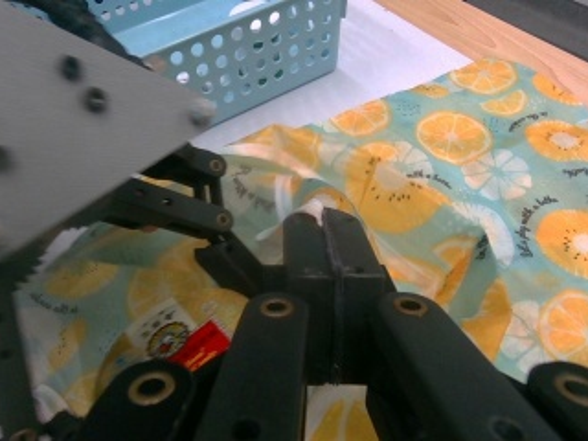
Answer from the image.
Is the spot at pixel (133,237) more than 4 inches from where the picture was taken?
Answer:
yes
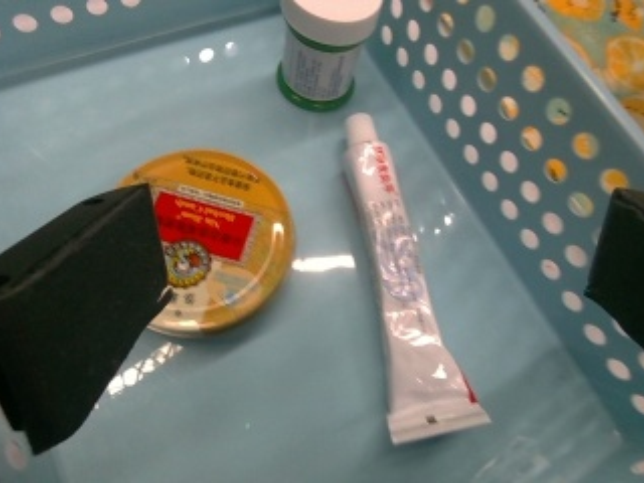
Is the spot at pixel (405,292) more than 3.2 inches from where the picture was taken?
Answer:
yes
